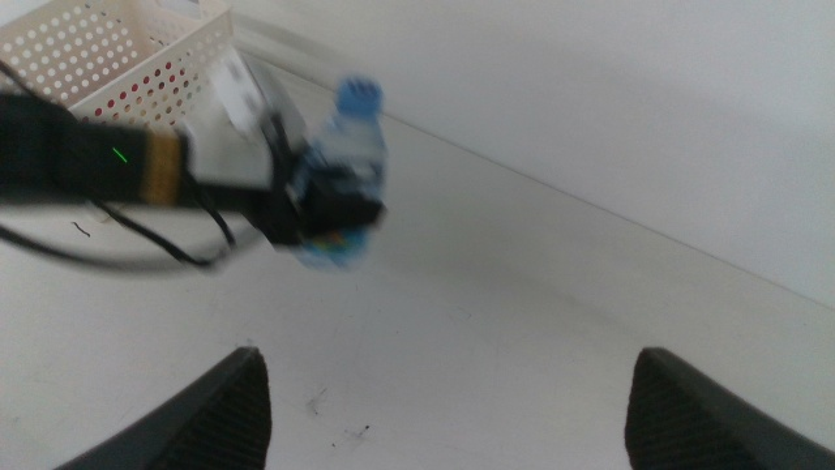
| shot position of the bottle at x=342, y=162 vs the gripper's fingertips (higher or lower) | higher |
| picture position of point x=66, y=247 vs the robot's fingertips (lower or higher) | higher |
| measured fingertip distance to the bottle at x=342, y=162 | 0.313 m |
